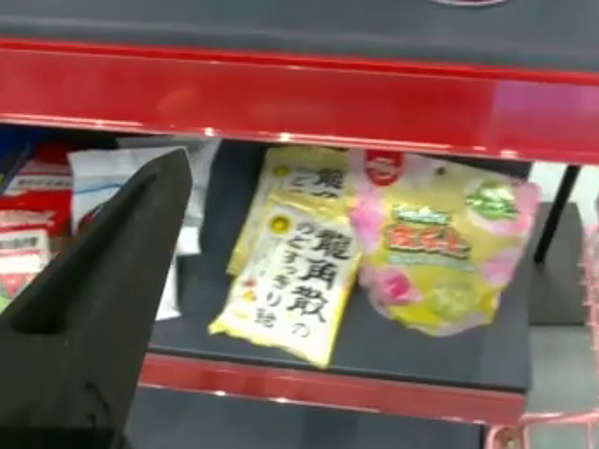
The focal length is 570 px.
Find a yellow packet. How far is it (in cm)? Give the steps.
Position in the image: (291, 284)
Edge pixels: (268, 345), (310, 212)
Apparent span = sqrt((310 - 268)^2 + (345 - 212)^2) = 139 px
Physical span: about 15.8 cm
Depth = focal length * physical span / apparent span = 570 * 15.8 / 139 = 64.8 cm
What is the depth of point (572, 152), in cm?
24.3
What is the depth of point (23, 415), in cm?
6.6
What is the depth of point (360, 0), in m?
0.256
